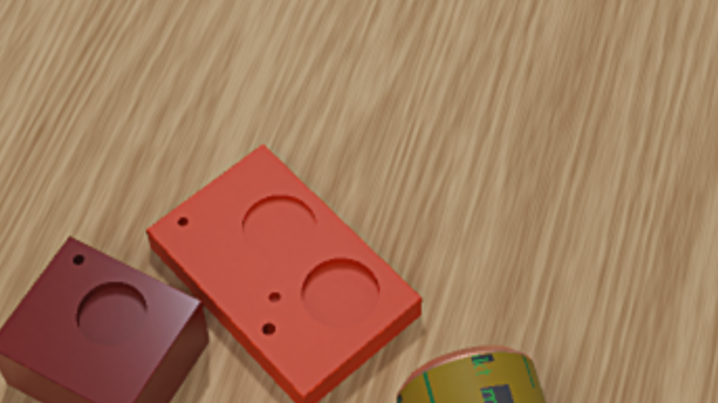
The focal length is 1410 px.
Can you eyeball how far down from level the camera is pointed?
60 degrees
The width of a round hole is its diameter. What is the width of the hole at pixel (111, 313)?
3 cm
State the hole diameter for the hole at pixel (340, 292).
3 cm
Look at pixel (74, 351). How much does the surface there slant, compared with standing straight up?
90 degrees
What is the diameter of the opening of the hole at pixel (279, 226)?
3 cm
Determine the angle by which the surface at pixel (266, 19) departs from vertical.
90 degrees
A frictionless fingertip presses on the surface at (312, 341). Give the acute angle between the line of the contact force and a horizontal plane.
90 degrees
